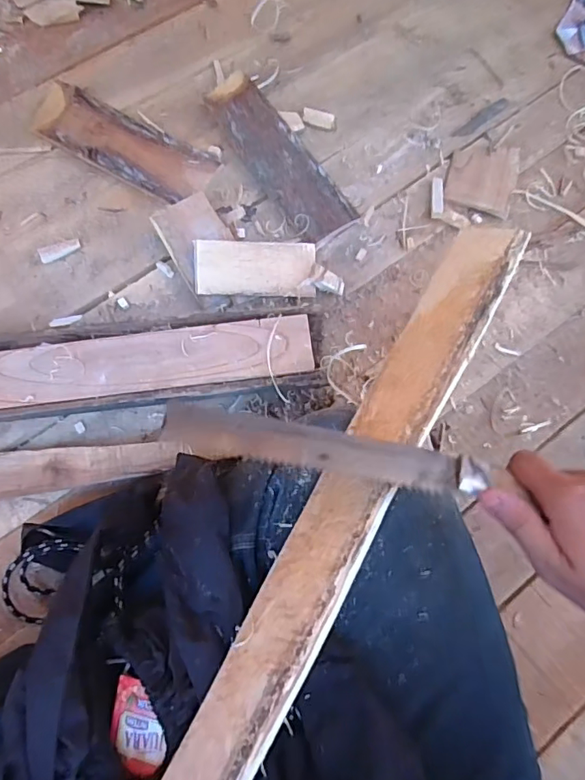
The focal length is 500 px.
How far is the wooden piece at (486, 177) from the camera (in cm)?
64.3
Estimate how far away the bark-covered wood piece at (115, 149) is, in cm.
63.7
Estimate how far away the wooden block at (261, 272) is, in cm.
57.6
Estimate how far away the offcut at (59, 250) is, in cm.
59.6
